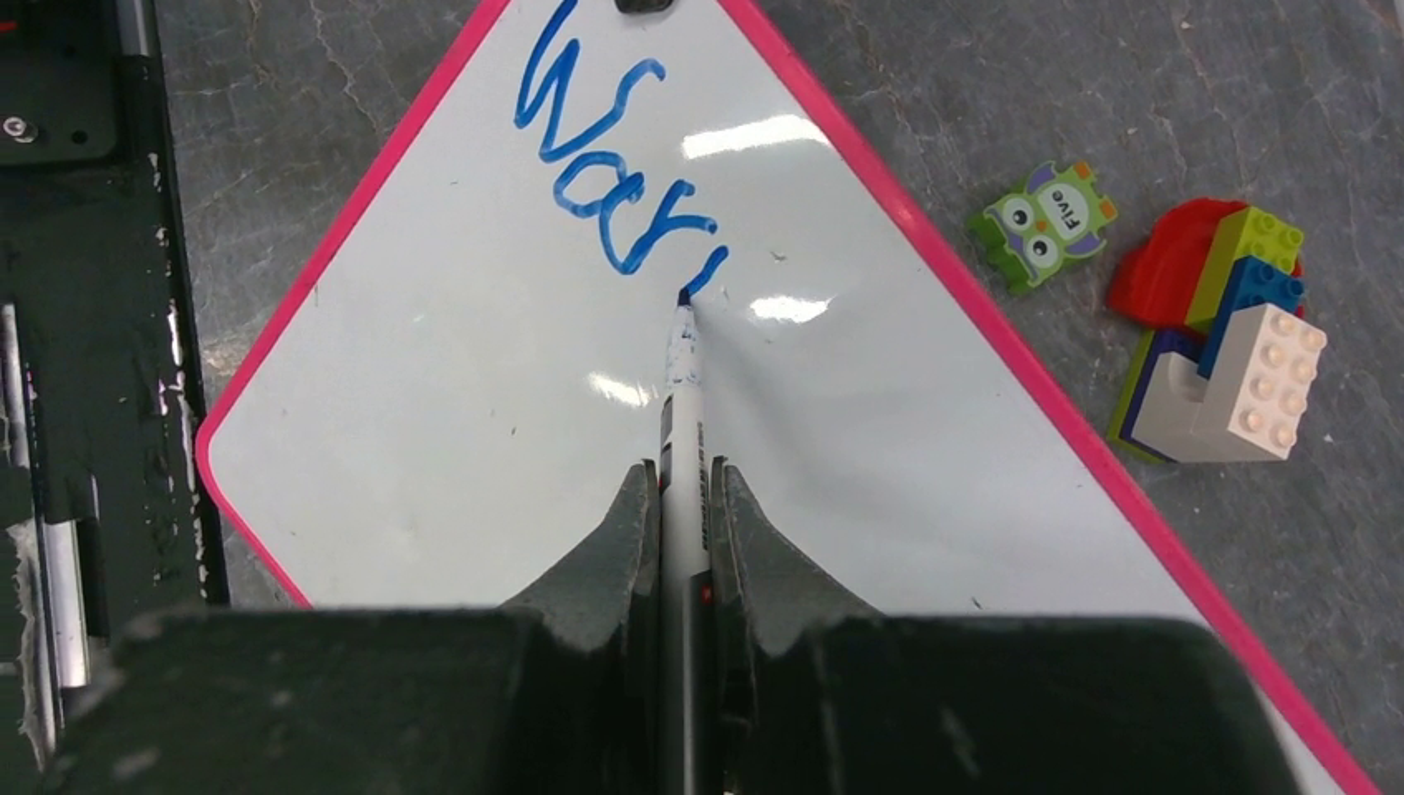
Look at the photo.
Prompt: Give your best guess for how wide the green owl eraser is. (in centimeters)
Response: 4.4 cm

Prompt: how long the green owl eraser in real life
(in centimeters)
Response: 6.8 cm

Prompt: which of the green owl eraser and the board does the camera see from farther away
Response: the green owl eraser

